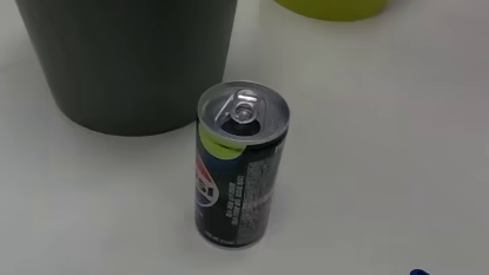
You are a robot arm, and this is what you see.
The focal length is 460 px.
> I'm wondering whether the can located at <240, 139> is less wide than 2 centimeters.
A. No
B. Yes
A. No
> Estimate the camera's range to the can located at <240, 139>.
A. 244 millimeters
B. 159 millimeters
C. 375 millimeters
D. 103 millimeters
A. 244 millimeters
